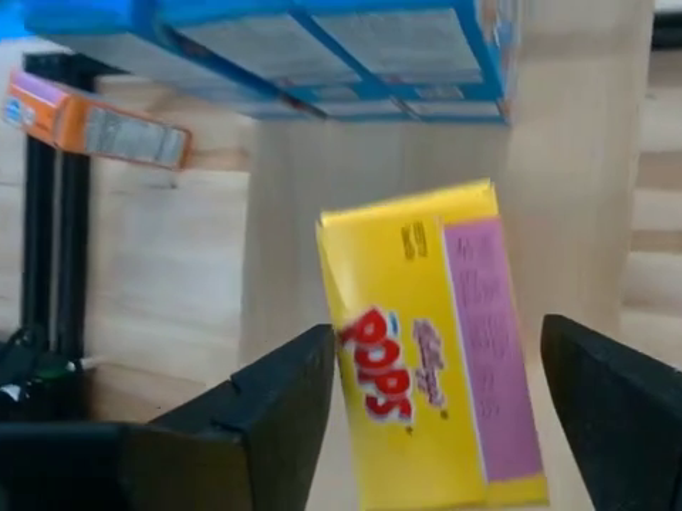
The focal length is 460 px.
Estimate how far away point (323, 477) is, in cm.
25.3
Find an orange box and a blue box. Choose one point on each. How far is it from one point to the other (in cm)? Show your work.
Orange box: at (61, 114), depth: about 34.7 cm
Blue box: at (256, 33), depth: about 13.4 cm
Gap across the image: about 21.7 cm
Depth gap = 34.7 - 13.4 = 21.3 cm
Total distance = sqrt(gap across the image^2 + depth gap^2) = sqrt(21.7^2 + 21.3^2) = 30.4 cm
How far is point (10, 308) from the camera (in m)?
0.546
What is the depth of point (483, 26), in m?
0.120
